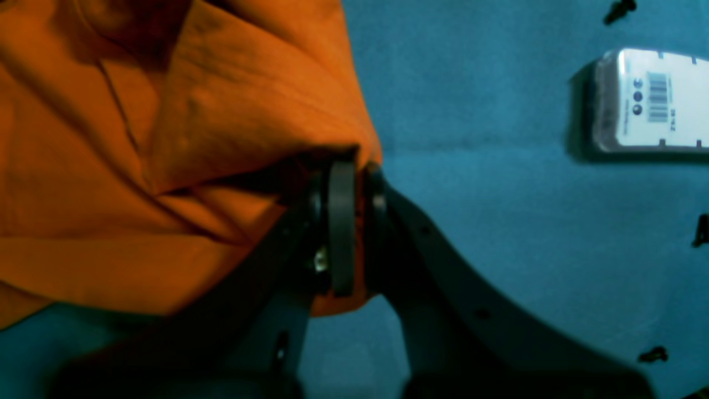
**Question:** am i right that pixel column 290, row 247 is further from camera than pixel column 593, row 182
**Answer:** No

**Question:** Pixel column 669, row 318 closer than 40 centimetres to the lens?
**Answer:** Yes

**Question:** Tell me the distance from the camera to pixel column 508, row 210. Use a full sentence.
**Answer:** The camera sees pixel column 508, row 210 at a depth of 15.9 centimetres.

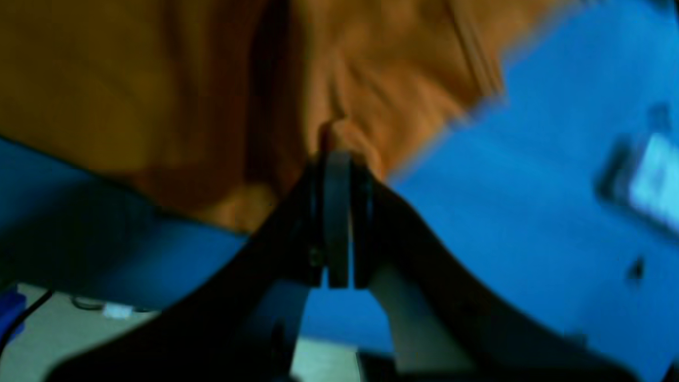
**Question:** am i right that pixel column 624, row 221 is further from camera than pixel column 567, row 75
**Answer:** Yes

**Question:** Pixel column 164, row 228 closer than 25 centimetres to the lens?
**Answer:** Yes

**Question:** Tell me the distance from the camera to pixel column 606, row 318. Use a full sentence.
**Answer:** The camera sees pixel column 606, row 318 at a depth of 25.5 centimetres.

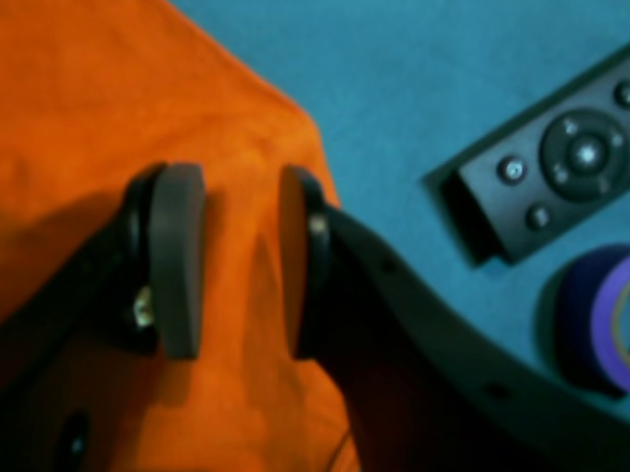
**Question:** am i right that pixel column 52, row 11 is further from camera than pixel column 179, row 347
**Answer:** Yes

**Question:** Pixel column 299, row 457 closer than 30 centimetres to the lens?
**Answer:** Yes

**Question:** Tell me the distance from the camera to pixel column 531, row 98. Use a full sentence.
**Answer:** The camera sees pixel column 531, row 98 at a depth of 17.4 centimetres.

